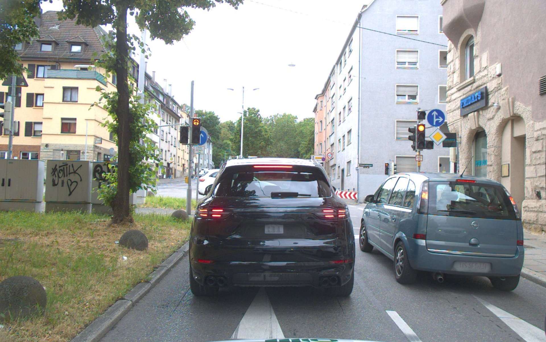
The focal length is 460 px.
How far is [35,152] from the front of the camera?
49131 mm

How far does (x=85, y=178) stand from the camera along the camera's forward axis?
12.3 meters

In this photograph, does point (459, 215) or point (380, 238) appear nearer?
point (459, 215)

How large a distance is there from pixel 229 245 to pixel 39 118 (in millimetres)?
51435

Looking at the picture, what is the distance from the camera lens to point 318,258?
488 cm

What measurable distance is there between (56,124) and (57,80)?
14.2 ft

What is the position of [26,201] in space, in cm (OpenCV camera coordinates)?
(-668, 84, 1219)

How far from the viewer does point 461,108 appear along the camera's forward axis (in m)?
16.9

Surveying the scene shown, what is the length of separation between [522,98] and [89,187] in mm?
12122

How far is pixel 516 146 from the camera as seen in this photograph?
1355cm

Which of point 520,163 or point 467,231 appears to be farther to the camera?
point 520,163

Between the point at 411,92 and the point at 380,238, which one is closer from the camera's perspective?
the point at 380,238

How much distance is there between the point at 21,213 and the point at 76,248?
430 centimetres

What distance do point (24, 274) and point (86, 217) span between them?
4771 millimetres

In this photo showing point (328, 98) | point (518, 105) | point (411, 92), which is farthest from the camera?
point (328, 98)

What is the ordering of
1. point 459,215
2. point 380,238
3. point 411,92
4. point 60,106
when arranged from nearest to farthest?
point 459,215, point 380,238, point 411,92, point 60,106

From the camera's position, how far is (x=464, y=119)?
16585 mm

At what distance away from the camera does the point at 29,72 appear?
398 inches

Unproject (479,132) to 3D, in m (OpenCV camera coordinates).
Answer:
(7.13, -1.20, 16.26)

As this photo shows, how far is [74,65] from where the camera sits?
49.7 metres

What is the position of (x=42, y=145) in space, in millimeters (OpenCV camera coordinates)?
(-23496, -2163, 45903)

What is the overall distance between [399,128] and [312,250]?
33.0 meters

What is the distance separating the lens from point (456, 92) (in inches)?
683
